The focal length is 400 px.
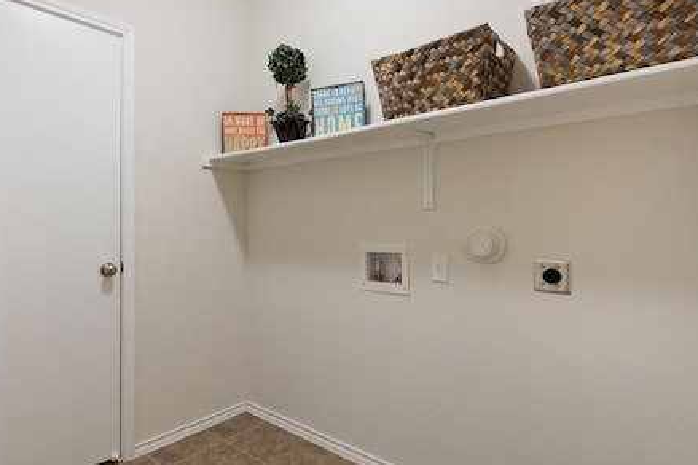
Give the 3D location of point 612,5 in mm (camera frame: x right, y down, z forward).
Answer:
(671, -587, 1077)

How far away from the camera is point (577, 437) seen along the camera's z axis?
4.56ft

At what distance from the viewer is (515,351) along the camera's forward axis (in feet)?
4.89

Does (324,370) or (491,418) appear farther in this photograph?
(324,370)

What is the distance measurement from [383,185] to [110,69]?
1.38m

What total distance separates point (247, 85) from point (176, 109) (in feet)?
1.78

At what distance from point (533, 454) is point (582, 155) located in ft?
3.40

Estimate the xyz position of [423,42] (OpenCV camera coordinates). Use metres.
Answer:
(0.30, -0.80, 1.68)

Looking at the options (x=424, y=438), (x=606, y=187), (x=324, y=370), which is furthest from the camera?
(x=324, y=370)

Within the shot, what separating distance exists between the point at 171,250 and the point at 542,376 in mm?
1728

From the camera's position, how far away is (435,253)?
1664mm

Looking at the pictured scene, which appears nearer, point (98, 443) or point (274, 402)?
point (98, 443)

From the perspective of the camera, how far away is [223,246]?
225 centimetres

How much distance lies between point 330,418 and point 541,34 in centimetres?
183

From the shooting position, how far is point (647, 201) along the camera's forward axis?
4.16 feet

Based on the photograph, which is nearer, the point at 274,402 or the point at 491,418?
the point at 491,418

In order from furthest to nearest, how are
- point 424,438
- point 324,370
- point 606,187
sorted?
point 324,370
point 424,438
point 606,187

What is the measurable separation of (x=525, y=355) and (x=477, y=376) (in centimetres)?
20

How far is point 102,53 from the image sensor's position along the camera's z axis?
1708 mm

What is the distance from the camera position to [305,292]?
82.9 inches

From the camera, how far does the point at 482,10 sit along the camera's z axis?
154 centimetres

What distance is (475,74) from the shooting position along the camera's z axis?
4.29 ft

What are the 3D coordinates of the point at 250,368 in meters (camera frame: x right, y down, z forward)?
(-0.61, 0.82, 2.38)
